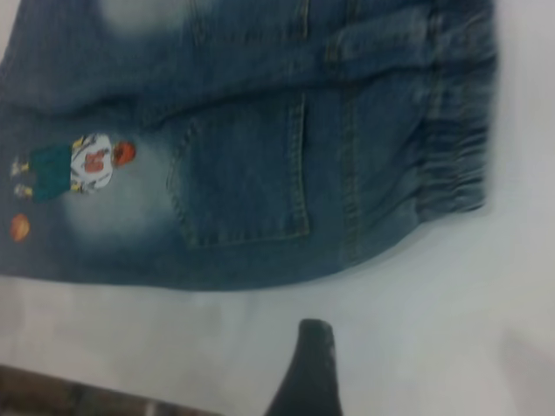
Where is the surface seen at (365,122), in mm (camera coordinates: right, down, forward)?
(65, -63, 394)

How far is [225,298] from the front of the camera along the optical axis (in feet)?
1.403

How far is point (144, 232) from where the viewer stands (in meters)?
0.475

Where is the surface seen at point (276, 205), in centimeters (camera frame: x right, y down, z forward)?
(-0.1, -0.2, 41.5)

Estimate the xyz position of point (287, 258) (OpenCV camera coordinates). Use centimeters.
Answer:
(0.7, 3.8, 40.4)

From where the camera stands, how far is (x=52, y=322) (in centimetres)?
50.9

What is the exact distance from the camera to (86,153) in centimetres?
52.4

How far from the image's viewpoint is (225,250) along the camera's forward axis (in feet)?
1.418

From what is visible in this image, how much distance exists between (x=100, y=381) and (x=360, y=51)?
0.355m

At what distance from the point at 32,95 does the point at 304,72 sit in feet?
1.066

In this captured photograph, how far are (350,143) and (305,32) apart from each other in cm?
10.1

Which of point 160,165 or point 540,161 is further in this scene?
point 160,165

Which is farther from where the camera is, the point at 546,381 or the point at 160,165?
the point at 160,165

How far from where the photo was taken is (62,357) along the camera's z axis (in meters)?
0.496

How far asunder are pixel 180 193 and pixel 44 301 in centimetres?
18.4

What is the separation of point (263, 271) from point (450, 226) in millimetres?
143

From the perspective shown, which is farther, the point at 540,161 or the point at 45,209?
the point at 45,209

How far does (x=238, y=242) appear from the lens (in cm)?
42.7

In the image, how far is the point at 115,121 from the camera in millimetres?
514

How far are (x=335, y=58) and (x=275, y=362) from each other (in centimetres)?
23.3

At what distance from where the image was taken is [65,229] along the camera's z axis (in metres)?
0.519
